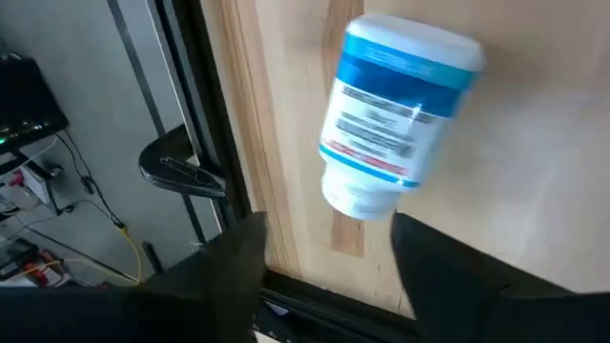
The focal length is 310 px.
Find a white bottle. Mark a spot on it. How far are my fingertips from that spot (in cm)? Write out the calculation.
Where the fingertips would meet: at (335, 227), depth ≈ 11.0 cm
White bottle: at (410, 67), depth ≈ 11.0 cm
Forward = object depth - fingertip depth = 11.0 - 11.0 = 0.0 cm
Right of the fingertips ≈ 2.7 cm
Down from the fingertips ≈ -5.7 cm
Total distance = sqrt(forward^2 + right^2 + down^2) = sqrt(0.0^2 + 2.7^2 + (-5.7)^2) = 6.3 cm
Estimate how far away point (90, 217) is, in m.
2.524
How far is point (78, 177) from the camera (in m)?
2.227
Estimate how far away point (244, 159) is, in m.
0.217
